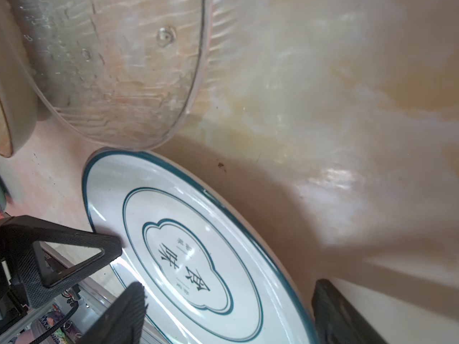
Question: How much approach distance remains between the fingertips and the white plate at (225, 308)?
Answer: 0.033 m.

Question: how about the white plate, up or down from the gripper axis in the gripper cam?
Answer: Down.

